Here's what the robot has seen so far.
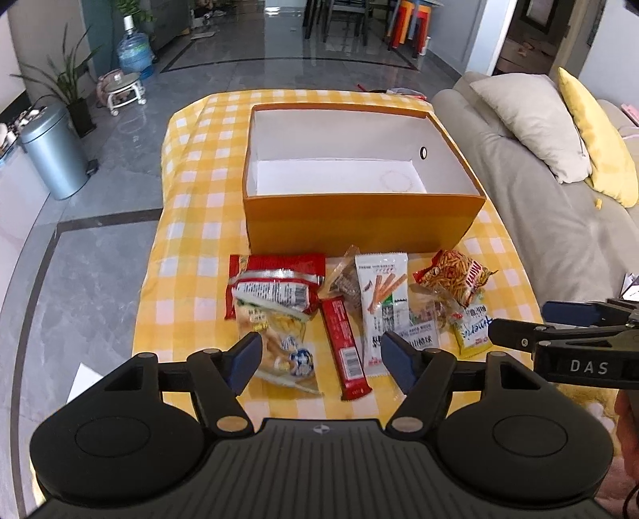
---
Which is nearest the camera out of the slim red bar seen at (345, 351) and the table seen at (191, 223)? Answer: slim red bar
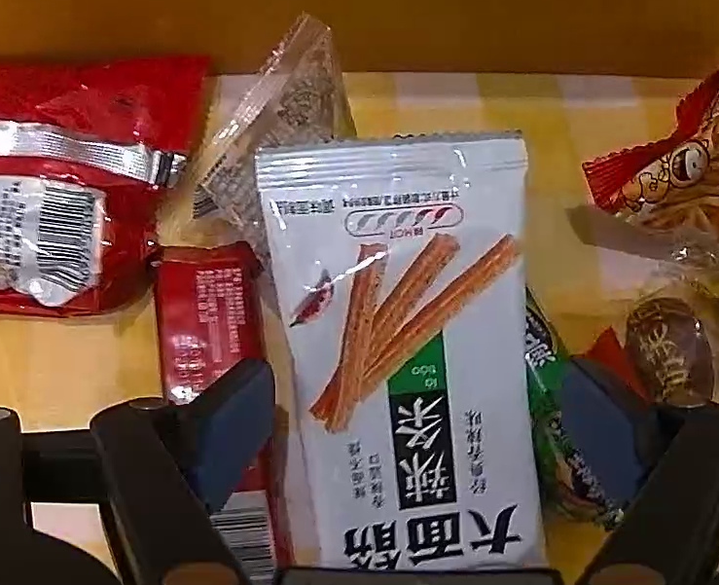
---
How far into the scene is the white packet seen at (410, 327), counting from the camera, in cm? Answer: 16.4
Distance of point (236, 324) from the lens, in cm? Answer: 18.8
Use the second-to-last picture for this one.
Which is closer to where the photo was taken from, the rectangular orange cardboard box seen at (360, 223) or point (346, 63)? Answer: rectangular orange cardboard box seen at (360, 223)
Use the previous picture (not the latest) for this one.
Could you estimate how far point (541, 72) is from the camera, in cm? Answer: 220.1
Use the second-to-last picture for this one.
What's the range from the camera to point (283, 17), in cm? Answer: 290.6
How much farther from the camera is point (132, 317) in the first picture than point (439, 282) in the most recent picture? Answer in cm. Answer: 56.7
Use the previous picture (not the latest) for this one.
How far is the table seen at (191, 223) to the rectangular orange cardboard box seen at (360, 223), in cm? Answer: 24.5
